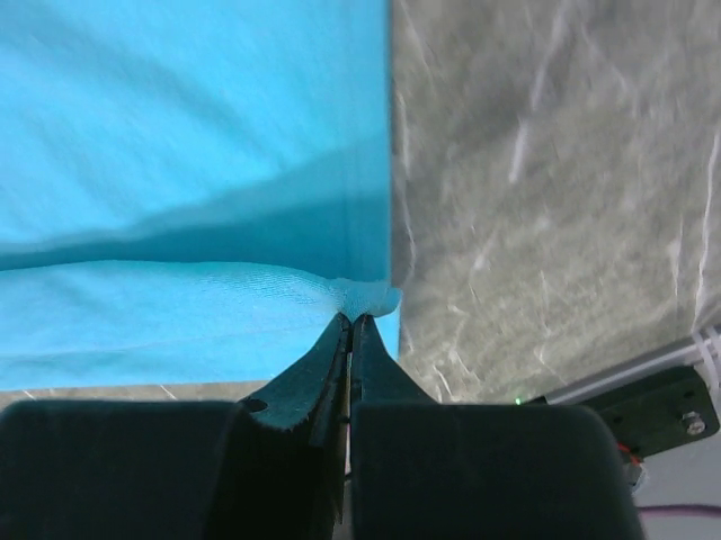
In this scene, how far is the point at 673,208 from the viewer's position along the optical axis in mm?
188

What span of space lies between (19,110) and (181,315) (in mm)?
99

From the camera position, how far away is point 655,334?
0.234 meters

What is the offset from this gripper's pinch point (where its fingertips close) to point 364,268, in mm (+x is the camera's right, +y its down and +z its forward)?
(3, -18, 50)

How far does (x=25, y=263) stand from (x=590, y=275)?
25.6 centimetres

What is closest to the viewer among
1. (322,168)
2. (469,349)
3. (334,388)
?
(334,388)

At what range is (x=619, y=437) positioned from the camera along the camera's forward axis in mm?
275

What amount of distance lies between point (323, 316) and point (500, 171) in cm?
10.0

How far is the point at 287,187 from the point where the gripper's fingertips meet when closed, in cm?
6.2

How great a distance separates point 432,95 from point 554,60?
4.3 centimetres

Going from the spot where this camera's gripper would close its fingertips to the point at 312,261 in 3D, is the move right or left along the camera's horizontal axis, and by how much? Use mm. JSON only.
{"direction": "left", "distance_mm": 20}

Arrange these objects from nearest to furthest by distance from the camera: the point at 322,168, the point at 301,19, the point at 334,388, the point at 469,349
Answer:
the point at 334,388 → the point at 301,19 → the point at 322,168 → the point at 469,349

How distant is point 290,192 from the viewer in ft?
0.578

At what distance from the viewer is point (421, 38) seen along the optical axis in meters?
0.146

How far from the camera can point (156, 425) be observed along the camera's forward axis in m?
0.033

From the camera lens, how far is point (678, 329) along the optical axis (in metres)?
0.233

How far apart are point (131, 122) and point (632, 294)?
0.762ft

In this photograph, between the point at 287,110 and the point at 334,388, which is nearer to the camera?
the point at 334,388

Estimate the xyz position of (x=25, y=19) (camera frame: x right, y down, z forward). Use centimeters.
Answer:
(-10.9, -7.8, 13.9)

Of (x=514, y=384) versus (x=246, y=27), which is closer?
(x=246, y=27)

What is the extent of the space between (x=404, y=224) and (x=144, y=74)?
11.0 centimetres

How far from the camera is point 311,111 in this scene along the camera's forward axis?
6.23 inches

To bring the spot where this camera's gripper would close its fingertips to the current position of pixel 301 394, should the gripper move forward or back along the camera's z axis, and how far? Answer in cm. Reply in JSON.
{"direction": "back", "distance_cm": 6.8}

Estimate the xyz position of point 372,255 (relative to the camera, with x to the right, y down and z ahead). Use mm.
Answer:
(1, -5, 196)

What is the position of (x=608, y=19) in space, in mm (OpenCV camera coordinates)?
(79, -82, 144)

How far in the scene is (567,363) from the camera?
24.6 cm

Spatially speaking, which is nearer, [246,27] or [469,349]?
[246,27]
